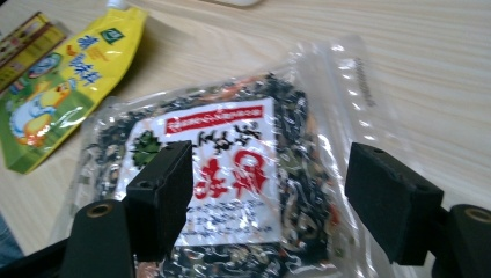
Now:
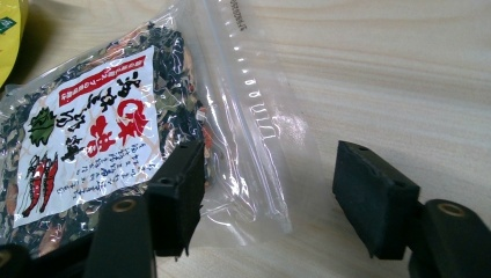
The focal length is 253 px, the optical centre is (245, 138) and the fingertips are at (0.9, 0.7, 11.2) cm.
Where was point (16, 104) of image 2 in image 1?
[117, 118]
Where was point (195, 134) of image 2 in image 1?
[317, 206]
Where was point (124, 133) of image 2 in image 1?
[239, 185]
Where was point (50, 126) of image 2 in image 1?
[154, 153]
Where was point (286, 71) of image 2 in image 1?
[421, 162]
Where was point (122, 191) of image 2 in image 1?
[232, 247]
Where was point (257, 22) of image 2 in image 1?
[386, 101]
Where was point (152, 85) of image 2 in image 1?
[273, 141]
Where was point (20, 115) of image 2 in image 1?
[121, 131]
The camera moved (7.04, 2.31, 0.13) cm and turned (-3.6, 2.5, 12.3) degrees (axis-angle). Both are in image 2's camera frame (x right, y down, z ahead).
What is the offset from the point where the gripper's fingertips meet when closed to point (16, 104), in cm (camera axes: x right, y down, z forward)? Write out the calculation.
In image 1: (117, 118)
Lens distortion: small
With the camera's turn undone = (117, 118) rotated by (3.6, -2.5, -12.3) degrees = (99, 131)
Shift in x = 99 - 16 = 83 px
Pixels from centre = 99 - 245 = -146 px
Depth = (focal length * move right - pixels from centre * move ahead) / shift = (253 * 7.04 - (-146) * 0.13) / 83 = (1781.12 - (-18.98)) / 83 = 1800.1 / 83 = 21.7 cm
Right of the camera ≈ -19.8 cm
Down from the camera ≈ -3.0 cm
From the fingertips = (right, down, depth) - fingertips = (-19.8, -3.0, 21.7) - (0.9, 0.7, 11.2) = (-20.7, -3.7, 10.5) cm
Is that point where the fingertips would close? no
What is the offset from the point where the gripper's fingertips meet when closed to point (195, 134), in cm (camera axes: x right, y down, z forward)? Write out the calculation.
In image 1: (317, 206)
Lens distortion: small
With the camera's turn undone = (317, 206) rotated by (3.6, -2.5, -12.3) degrees = (315, 173)
Shift in x = 315 - 195 = 120 px
Pixels from centre = 315 - 245 = 70 px
Depth = (focal length * move right - pixels from centre * move ahead) / shift = (253 * 7.04 - 70 * 0.13) / 120 = (1781.12 - 9.1) / 120 = 1772.02 / 120 = 14.8 cm
Right of the camera = (x - centre x) * depth / focal length = (195 - 245) * 14.8 / 253 = -2.9 cm
Down from the camera = (y - centre y) * depth / focal length = (134 - 138) * 14.8 / 253 = -0.2 cm
From the fingertips = (right, down, depth) - fingertips = (-2.9, -0.2, 14.8) - (0.9, 0.7, 11.2) = (-3.8, -0.9, 3.6) cm
Is that point where the fingertips would close? no
